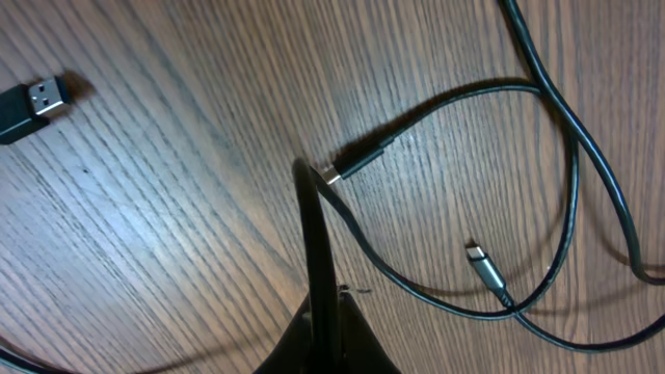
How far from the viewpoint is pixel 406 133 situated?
0.160 meters

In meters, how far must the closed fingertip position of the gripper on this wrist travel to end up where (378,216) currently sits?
0.086

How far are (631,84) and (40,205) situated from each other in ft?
0.940

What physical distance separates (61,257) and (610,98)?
282mm

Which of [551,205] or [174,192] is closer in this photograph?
[174,192]

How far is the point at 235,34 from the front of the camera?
0.444 ft

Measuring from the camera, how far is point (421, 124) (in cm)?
15.9

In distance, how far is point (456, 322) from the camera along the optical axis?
213 mm

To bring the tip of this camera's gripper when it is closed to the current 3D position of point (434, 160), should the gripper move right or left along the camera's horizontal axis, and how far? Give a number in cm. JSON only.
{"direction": "right", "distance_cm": 5.1}

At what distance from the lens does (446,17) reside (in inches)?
5.58

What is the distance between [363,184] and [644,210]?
17.0cm

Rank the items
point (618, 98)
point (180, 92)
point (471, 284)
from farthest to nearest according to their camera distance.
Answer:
point (471, 284) → point (618, 98) → point (180, 92)

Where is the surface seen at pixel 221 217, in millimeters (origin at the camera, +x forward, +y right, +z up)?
(166, -55, -15)

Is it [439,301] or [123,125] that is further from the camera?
[439,301]

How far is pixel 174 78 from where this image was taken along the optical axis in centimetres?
13.9

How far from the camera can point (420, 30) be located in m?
0.143

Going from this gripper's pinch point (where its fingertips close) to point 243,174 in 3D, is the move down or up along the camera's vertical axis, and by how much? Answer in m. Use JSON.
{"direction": "up", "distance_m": 0.040}

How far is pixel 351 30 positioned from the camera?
14.0 centimetres

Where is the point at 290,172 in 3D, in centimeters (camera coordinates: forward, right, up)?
(16.1, -2.1, 0.7)

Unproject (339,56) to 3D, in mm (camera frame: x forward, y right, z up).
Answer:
(143, 2, 56)

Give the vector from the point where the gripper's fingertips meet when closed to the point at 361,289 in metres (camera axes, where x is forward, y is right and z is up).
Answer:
(0.098, 0.017, -0.024)

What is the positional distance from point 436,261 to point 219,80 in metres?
0.146

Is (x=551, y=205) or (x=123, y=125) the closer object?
(x=123, y=125)

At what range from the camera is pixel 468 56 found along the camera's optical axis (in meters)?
0.149

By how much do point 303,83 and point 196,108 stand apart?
4.7 centimetres

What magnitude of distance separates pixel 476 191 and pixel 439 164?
0.091 feet

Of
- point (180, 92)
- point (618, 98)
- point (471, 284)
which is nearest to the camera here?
point (180, 92)
